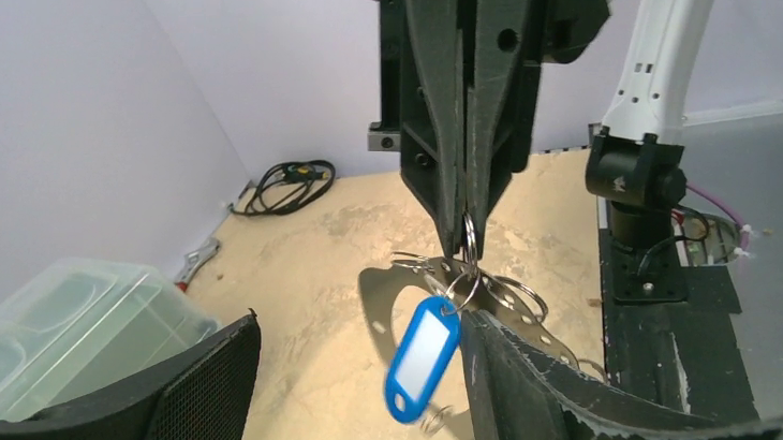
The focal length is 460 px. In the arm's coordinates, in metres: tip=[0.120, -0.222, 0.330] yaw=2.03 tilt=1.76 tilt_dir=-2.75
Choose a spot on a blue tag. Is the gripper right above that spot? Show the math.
Blue tag: at (422, 357)
Going straight down, the gripper lands: below the image
Offset right in the image ≈ 0.011 m
Offset up in the image ≈ 0.002 m
Image right, in the arm's axes = (cos(yaw), sin(yaw)) = (cos(2.03), sin(2.03)) = (-0.443, 0.896)
Image up, in the arm's axes = (-sin(yaw), cos(yaw)) = (-0.896, -0.443)
Move = offset right × image right + offset up × image up = 0.011 × (-0.443, 0.896) + 0.002 × (-0.896, -0.443) = (-0.007, 0.009) m
Target = tip + move = (0.120, -0.222) + (-0.007, 0.009) = (0.113, -0.213) m
Distance to move = √((-0.007)² + 0.009²) = 0.011 m
Lined up (within 0.02 m)? 0.011 < 0.02, so yes
